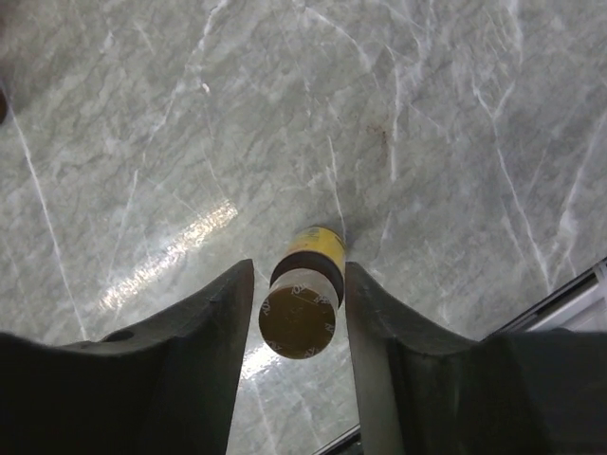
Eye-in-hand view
1. Camera-to-pixel (388,248) range, in m? Just the number.
0.280
2. Checking: how far is pixel (461,322) from my camera right now, in m? Just the number.
0.282
3. How far from the camera would you say pixel (153,192) is, in m? Just the number.
0.289
4. How far into the scene is pixel (535,153), counting from the camera, in m? Just the number.
0.267
5. Tell me how far into the scene pixel (207,190) sits, measured from the camera. In m, please. Just the number.
0.286
